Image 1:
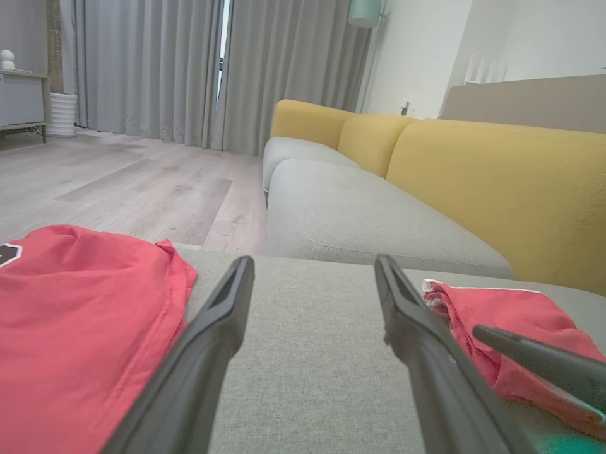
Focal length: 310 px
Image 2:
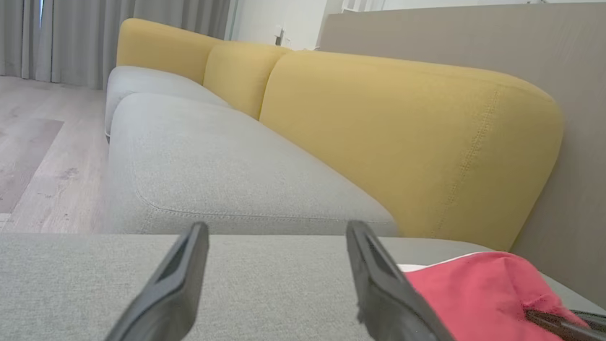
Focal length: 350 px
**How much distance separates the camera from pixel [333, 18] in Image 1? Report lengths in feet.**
10.6 ft.

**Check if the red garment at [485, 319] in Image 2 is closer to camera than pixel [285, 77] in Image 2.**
Yep.

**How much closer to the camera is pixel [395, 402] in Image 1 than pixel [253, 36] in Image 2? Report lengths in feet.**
8.3 ft.

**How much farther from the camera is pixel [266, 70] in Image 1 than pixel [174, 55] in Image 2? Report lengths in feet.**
2.6 ft.

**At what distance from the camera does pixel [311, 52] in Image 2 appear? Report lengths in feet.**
4.8 ft.

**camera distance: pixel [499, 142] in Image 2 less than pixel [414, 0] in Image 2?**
Yep.

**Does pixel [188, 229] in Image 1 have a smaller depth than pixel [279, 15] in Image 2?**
Yep.

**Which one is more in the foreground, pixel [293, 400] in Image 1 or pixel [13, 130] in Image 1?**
Pixel [293, 400] in Image 1.

